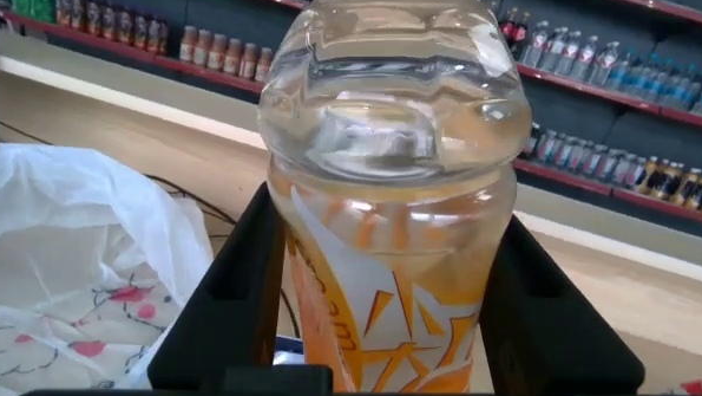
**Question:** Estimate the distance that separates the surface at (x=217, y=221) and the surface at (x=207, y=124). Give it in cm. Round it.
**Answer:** 18 cm

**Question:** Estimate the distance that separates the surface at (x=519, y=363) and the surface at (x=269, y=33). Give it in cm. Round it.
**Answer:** 201 cm

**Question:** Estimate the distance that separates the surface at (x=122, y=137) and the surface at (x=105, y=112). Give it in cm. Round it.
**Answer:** 4 cm

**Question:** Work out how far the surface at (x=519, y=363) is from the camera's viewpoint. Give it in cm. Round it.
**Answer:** 8 cm

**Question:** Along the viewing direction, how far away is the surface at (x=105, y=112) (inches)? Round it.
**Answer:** 23 in

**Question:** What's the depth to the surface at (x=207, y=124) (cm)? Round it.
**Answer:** 48 cm

